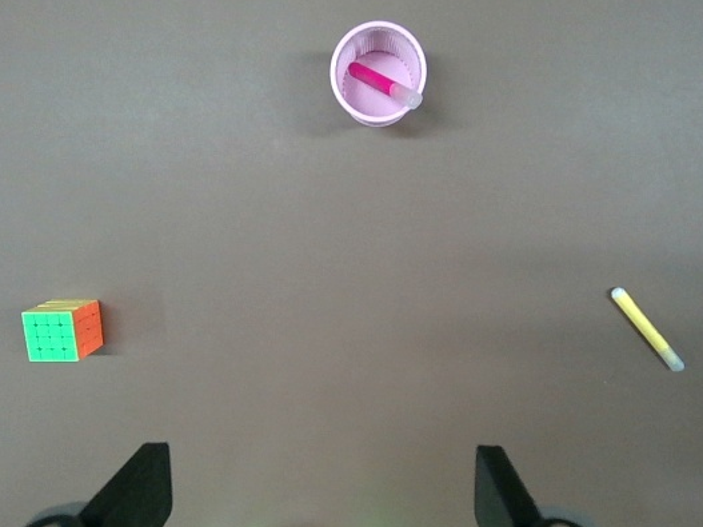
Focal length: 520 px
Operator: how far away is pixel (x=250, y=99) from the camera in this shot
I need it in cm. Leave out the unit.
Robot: 59.3
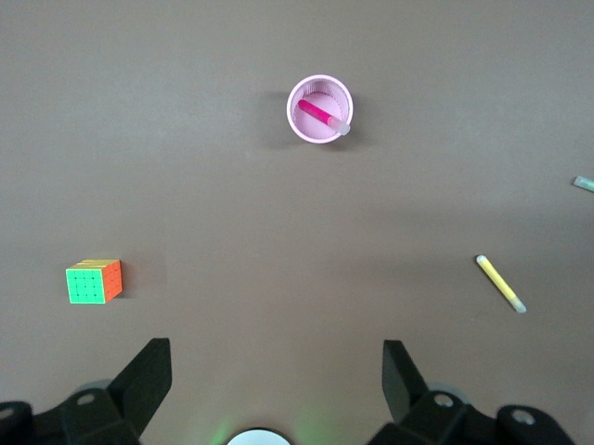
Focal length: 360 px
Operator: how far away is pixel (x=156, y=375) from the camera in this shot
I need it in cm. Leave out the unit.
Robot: 13.7
